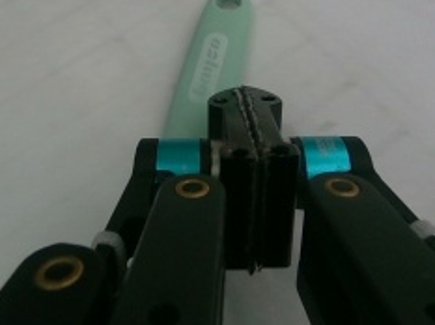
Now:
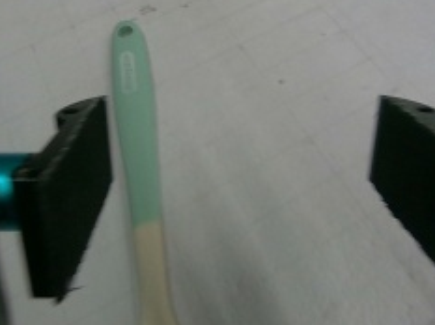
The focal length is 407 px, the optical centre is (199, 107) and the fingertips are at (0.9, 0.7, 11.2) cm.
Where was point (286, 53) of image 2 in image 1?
[188, 41]
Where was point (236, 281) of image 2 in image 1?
out of view
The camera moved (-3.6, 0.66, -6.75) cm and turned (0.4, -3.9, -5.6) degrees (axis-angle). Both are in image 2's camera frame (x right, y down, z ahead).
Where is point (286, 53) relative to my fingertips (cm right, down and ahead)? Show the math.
Match in image 1: (188, 41)
Lens distortion: small
Corrected for the turn = (188, 41) rotated by (-0.4, 3.9, 5.6) degrees = (222, 44)
Shift in x = 222 − 286 = -64 px
Pixels from centre = 222 − 199 = 23 px
Depth = (focal length × move right − pixels from centre × move ahead) / shift = (407 × (-3.6) − 23 × (-6.75)) / (-64) = (-1465.2 − (-155.25)) / (-64) = -1309.95 / (-64) = 20.5 cm
Right of the camera = (x − centre x) × depth / focal length = (286 − 199) × 20.5 / 407 = 4.4 cm
Down from the camera = (y − centre y) × depth / focal length = (53 − 107) × 20.5 / 407 = -2.7 cm
Offset = (right, down, depth) − fingertips = (4.4, -2.7, 20.5) − (0.9, 0.7, 11.2) = (3.5, -3.4, 9.3) cm
Would the fingertips close on that exact spot? no
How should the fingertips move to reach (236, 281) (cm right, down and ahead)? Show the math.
Match in image 1: out of view, so can't triangulate
Depth ≈ 15.0 cm
Right of the camera = (x − centre x) × depth / focal length = (236 − 199) × 15.0 / 407 = 1.4 cm
Down from the camera = (y − centre y) × depth / focal length = (281 − 107) × 15.0 / 407 = 6.4 cm
Offset = (right, down, depth) − fingertips = (1.4, 6.4, 15.0) − (0.9, 0.7, 11.2) = (0.5, 5.7, 3.8) cm
Would the fingertips close on that exact spot? no
